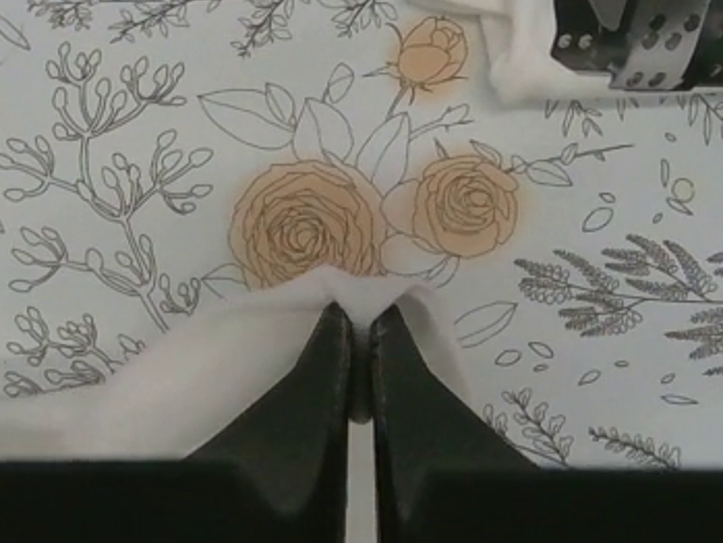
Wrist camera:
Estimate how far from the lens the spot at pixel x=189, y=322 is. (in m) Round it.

0.20 m

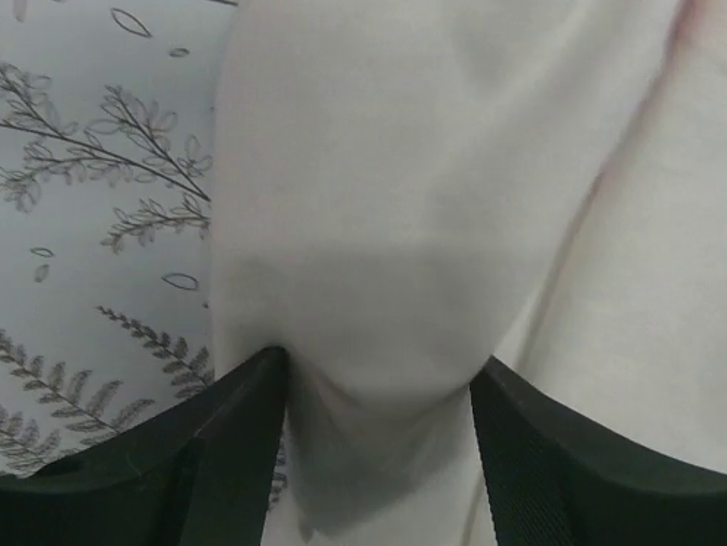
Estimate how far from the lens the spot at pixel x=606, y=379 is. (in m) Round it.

0.16 m

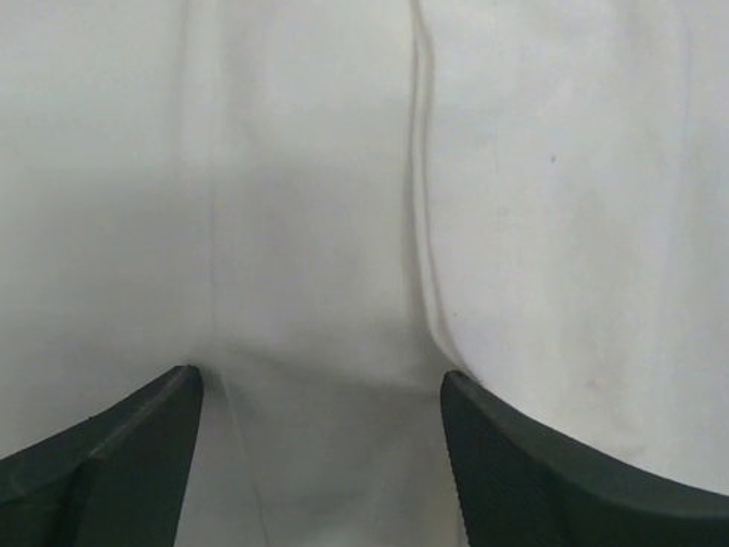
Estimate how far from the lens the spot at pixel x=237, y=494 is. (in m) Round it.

0.15 m

